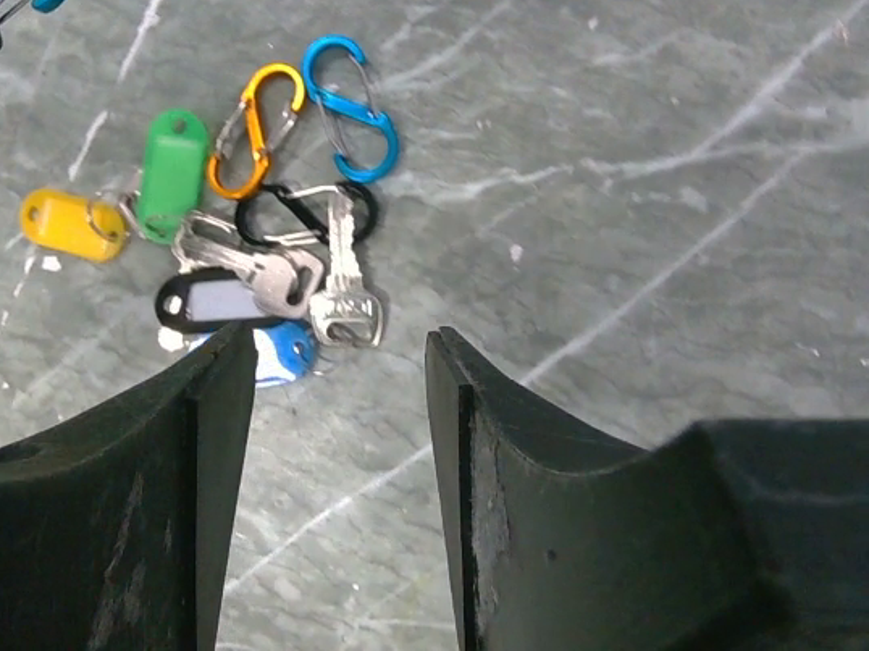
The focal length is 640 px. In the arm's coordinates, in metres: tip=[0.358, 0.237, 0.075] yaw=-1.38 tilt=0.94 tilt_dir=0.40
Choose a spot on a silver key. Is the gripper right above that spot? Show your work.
Silver key: pixel (346, 312)
Going straight down, the gripper lands at: (409, 315)
Error right in the image ~ -0.021 m
Error up in the image ~ 0.001 m
Image right, in the arm's axes = (cos(yaw), sin(yaw)) = (cos(-1.38), sin(-1.38)) = (0.190, -0.982)
Image up, in the arm's axes = (-sin(yaw), cos(yaw)) = (0.982, 0.190)
Move = error right * image right + error up * image up = -0.021 * (0.190, -0.982) + 0.001 * (0.982, 0.190) = (-0.003, 0.021) m
New position = tip + move = (0.358, 0.237) + (-0.003, 0.021) = (0.355, 0.258) m
Distance to move = sqrt((-0.003)**2 + 0.021**2) = 0.021 m
Lined up (within 0.02 m)? 0.021 >= 0.02, so no
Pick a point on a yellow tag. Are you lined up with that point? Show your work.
Yellow tag: pixel (58, 222)
Going straight down, the gripper lands at: (409, 315)
Error right in the image ~ -0.137 m
Error up in the image ~ 0.034 m
Image right, in the arm's axes = (cos(yaw), sin(yaw)) = (cos(-1.38), sin(-1.38)) = (0.190, -0.982)
Image up, in the arm's axes = (-sin(yaw), cos(yaw)) = (0.982, 0.190)
Move = error right * image right + error up * image up = -0.137 * (0.190, -0.982) + 0.034 * (0.982, 0.190) = (0.007, 0.141) m
New position = tip + move = (0.358, 0.237) + (0.007, 0.141) = (0.365, 0.378) m
Distance to move = sqrt(0.007**2 + 0.141**2) = 0.141 m
Lined up (within 0.02 m)? 0.141 >= 0.02, so no
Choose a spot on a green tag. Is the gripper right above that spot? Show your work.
Green tag: pixel (178, 146)
Going straight down, the gripper lands at: (409, 315)
Error right in the image ~ -0.084 m
Error up in the image ~ 0.060 m
Image right, in the arm's axes = (cos(yaw), sin(yaw)) = (cos(-1.38), sin(-1.38)) = (0.190, -0.982)
Image up, in the arm's axes = (-sin(yaw), cos(yaw)) = (0.982, 0.190)
Move = error right * image right + error up * image up = -0.084 * (0.190, -0.982) + 0.060 * (0.982, 0.190) = (0.043, 0.094) m
New position = tip + move = (0.358, 0.237) + (0.043, 0.094) = (0.401, 0.331) m
Distance to move = sqrt(0.043**2 + 0.094**2) = 0.103 m
Lined up (within 0.02 m)? 0.103 >= 0.02, so no
